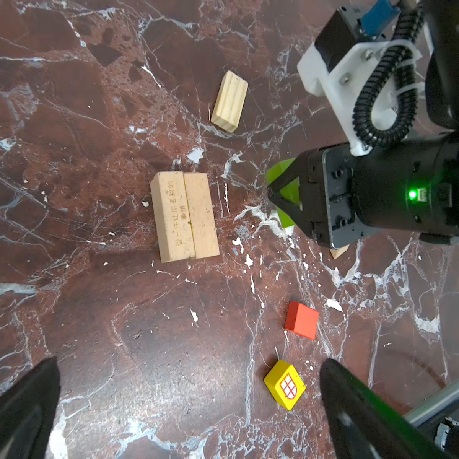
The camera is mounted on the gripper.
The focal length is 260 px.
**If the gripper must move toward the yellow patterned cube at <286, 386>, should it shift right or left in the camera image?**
right

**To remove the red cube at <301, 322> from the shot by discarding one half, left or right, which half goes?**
right

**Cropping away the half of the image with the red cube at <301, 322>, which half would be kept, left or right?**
left

